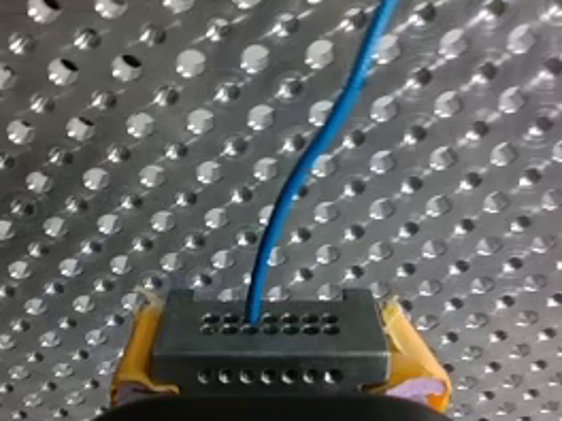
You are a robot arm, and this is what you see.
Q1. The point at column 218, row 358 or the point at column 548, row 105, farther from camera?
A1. The point at column 548, row 105 is the farther one.

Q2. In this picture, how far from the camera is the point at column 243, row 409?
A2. Roughly 8.4 cm.

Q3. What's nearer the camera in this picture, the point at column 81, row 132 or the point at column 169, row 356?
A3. The point at column 169, row 356, I think.

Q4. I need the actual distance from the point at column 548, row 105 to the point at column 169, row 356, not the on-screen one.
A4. Straight line: 15.7 cm.

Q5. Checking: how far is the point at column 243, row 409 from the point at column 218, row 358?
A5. Roughly 2.3 cm in a straight line.

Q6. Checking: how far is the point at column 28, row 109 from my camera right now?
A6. About 20.8 cm from the camera.

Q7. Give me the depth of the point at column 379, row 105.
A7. The camera is 20.9 cm from the point at column 379, row 105.

